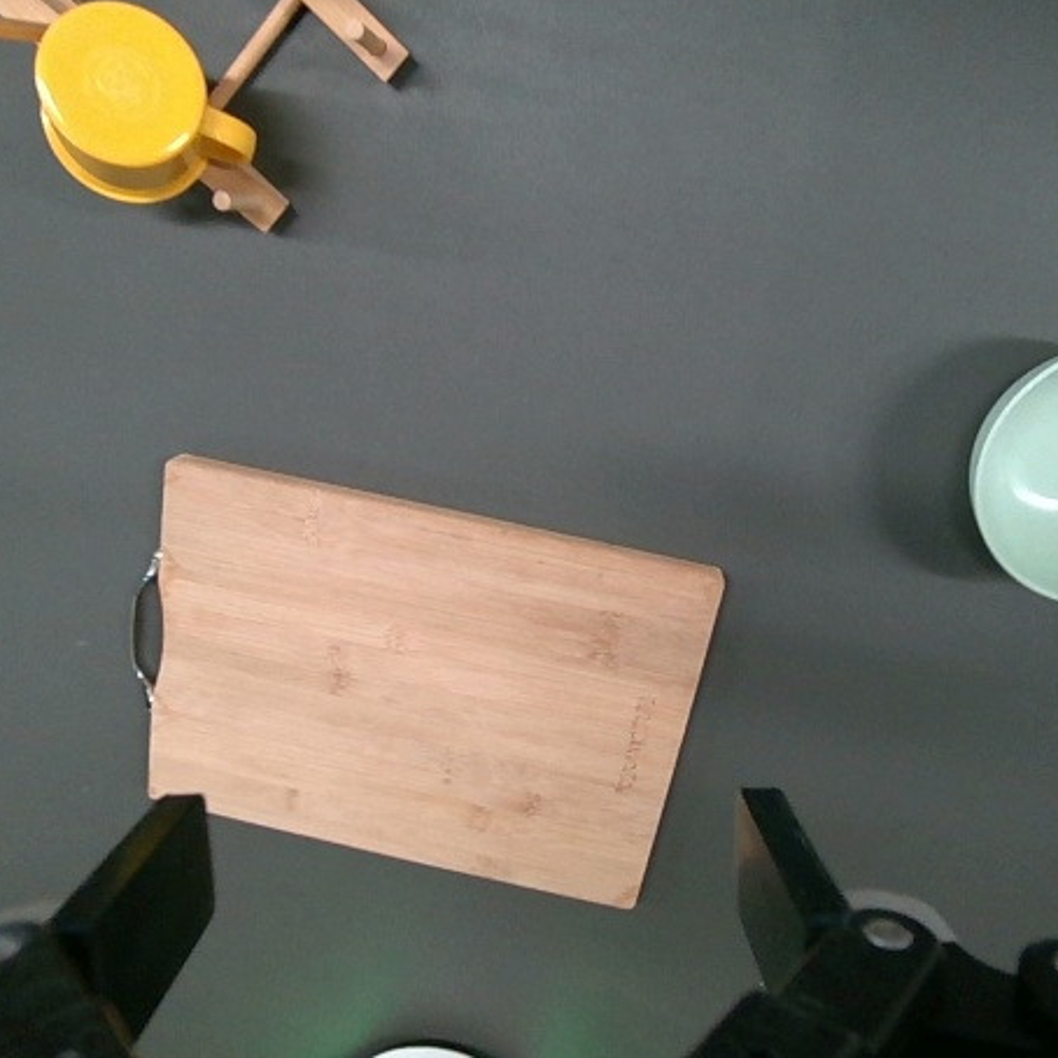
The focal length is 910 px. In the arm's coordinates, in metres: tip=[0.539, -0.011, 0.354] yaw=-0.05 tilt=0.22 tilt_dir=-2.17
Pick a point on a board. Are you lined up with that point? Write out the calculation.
Board: at (399, 679)
Going straight down, the gripper lands at: (587, 447)
Gap right in the image ≈ -0.114 m
Gap up in the image ≈ -0.142 m
Image right, in the arm's axes = (cos(yaw), sin(yaw)) = (cos(-0.05), sin(-0.05)) = (0.999, -0.050)
Image up, in the arm's axes = (-sin(yaw), cos(yaw)) = (0.050, 0.999)
Move = gap right · image right + gap up · image up = -0.114 · (0.999, -0.050) + (-0.142) · (0.050, 0.999) = (-0.121, -0.136) m
Target = tip + move = (0.539, -0.011) + (-0.121, -0.136) = (0.418, -0.147) m
Distance to move = √((-0.121)² + (-0.136)²) = 0.182 m
Lined up (within 0.02 m)? 0.182 ≥ 0.02, so no
